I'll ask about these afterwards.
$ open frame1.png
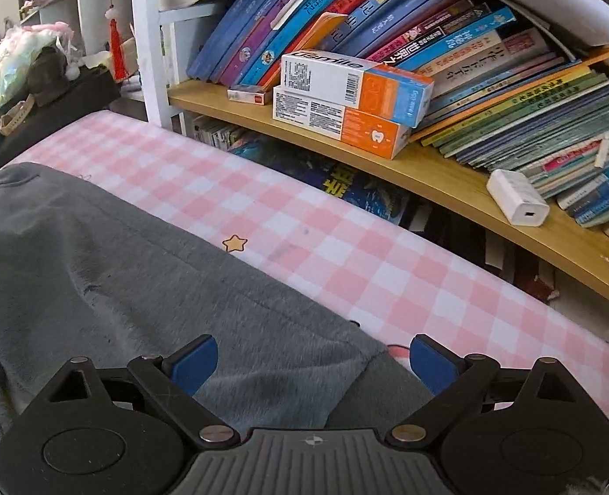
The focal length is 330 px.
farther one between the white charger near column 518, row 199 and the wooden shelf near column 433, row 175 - The wooden shelf
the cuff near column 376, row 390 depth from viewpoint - 17cm
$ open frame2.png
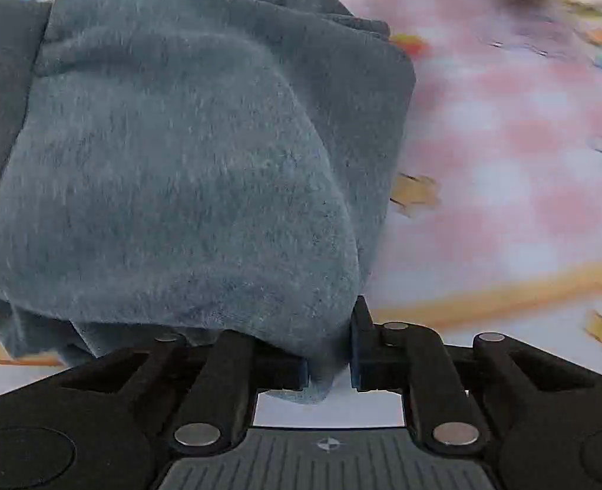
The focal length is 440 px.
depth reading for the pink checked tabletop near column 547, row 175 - 20cm
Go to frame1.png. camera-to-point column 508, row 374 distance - 7cm
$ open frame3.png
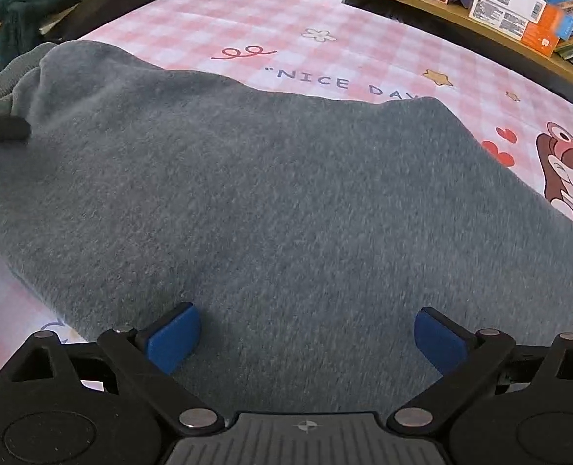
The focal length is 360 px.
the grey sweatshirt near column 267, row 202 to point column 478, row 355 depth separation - 10cm
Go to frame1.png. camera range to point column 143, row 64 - 37cm
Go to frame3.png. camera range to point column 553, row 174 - 27cm
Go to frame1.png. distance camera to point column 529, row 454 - 4cm
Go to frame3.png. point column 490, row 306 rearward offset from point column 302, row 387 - 3cm
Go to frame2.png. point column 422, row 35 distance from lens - 30cm
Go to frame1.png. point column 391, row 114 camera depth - 27cm
